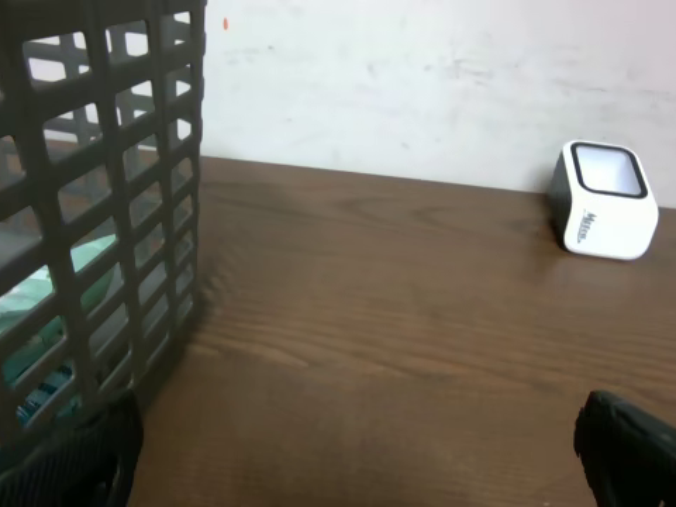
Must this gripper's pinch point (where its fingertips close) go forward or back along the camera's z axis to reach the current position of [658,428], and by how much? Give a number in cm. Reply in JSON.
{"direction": "back", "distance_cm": 2.3}

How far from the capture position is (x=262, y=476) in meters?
0.252

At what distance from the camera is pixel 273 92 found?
567 mm

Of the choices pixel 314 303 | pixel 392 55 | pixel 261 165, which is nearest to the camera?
pixel 314 303

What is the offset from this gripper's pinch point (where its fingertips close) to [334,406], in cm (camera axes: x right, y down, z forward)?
(-0.5, 6.4, 19.9)

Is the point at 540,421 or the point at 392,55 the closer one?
the point at 540,421

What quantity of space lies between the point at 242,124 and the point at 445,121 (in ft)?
0.843

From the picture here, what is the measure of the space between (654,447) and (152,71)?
20.7 centimetres

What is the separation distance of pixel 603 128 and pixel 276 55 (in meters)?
0.402

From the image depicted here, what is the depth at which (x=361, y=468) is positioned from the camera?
0.260m

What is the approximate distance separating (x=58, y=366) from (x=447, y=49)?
49.3cm

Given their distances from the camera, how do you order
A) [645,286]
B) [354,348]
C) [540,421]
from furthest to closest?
[645,286], [354,348], [540,421]

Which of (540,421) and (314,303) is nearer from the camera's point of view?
(540,421)

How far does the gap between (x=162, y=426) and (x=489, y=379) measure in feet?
0.714

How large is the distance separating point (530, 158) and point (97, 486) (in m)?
0.585

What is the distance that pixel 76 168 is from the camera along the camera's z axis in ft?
0.527

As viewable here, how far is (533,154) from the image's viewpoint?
1.848 ft

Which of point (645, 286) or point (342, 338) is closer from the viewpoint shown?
point (342, 338)

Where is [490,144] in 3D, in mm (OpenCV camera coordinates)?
(191, -136, 564)

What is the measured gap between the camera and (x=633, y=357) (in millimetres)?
346

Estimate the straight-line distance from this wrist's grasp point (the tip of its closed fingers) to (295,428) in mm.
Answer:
199

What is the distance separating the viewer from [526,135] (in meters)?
0.553

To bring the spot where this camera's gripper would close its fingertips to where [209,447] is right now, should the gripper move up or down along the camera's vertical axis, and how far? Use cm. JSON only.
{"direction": "down", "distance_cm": 7.8}

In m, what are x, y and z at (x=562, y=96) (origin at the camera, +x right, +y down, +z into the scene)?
(0.263, -0.184, 0.523)

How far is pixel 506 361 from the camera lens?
33.7 centimetres

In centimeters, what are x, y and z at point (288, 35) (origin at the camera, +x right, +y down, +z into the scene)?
(-5.8, -25.2, 53.1)

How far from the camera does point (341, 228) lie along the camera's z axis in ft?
1.582
